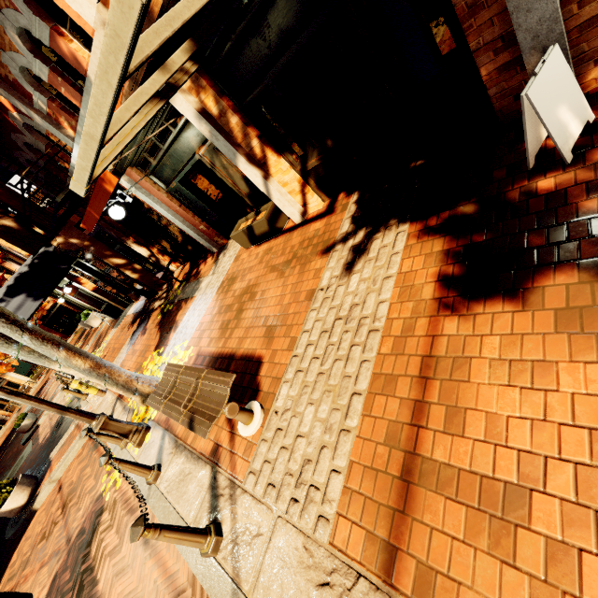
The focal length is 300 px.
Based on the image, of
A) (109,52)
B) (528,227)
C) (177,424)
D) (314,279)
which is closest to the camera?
(109,52)

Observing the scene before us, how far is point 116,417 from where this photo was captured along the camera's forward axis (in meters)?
7.38

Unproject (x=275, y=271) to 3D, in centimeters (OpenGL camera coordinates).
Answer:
(-45, 52, -563)

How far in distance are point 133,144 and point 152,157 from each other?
1.81 feet

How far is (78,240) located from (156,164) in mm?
5527

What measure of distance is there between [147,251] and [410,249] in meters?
11.1

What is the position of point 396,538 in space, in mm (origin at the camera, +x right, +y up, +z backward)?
(658, -1614, -2014)

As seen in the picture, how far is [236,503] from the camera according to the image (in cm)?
314

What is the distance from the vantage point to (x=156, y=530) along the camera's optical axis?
2.72 meters

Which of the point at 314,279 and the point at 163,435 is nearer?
the point at 314,279

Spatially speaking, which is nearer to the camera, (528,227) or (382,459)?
(382,459)

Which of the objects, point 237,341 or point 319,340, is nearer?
point 319,340

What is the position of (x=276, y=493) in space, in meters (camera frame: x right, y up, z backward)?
(-0.22, -1.86, -2.86)

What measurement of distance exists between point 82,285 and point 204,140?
12.5 metres

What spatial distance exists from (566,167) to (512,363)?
189 cm

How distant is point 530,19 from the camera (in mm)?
2541

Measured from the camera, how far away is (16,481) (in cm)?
905

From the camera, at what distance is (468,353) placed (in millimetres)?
2346

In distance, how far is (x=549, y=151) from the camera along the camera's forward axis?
9.32 ft

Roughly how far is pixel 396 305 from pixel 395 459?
4.77 feet

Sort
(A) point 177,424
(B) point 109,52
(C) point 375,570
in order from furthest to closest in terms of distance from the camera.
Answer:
(A) point 177,424 > (C) point 375,570 > (B) point 109,52

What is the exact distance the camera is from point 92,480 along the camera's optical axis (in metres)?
6.59

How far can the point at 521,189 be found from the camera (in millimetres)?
2838
